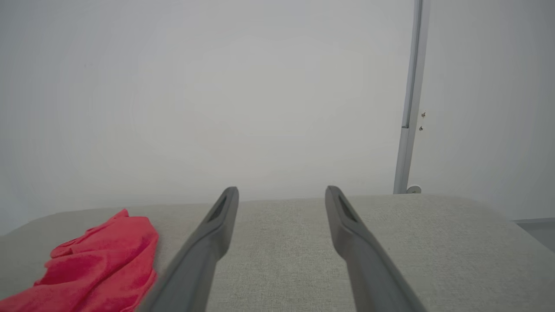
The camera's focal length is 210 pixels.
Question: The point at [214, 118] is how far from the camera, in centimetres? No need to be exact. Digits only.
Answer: 56

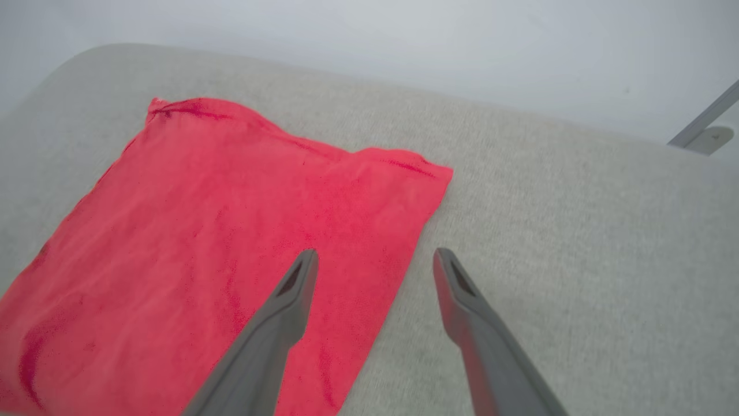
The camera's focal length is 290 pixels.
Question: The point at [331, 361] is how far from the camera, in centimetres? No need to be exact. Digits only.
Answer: 20

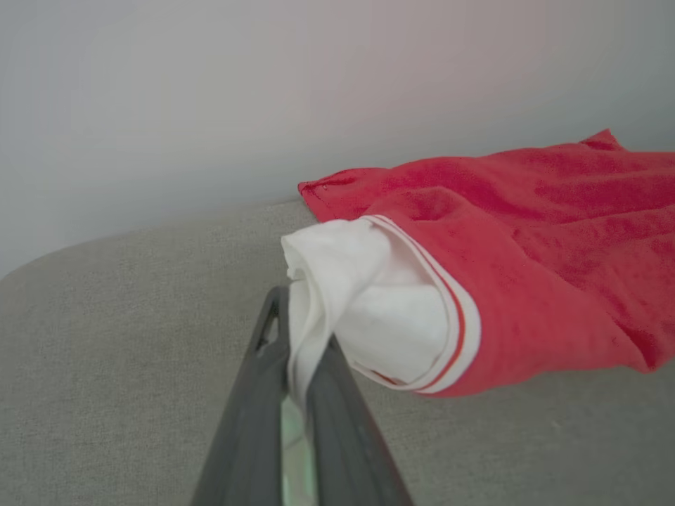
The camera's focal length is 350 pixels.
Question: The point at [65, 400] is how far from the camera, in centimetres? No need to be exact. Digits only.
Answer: 24

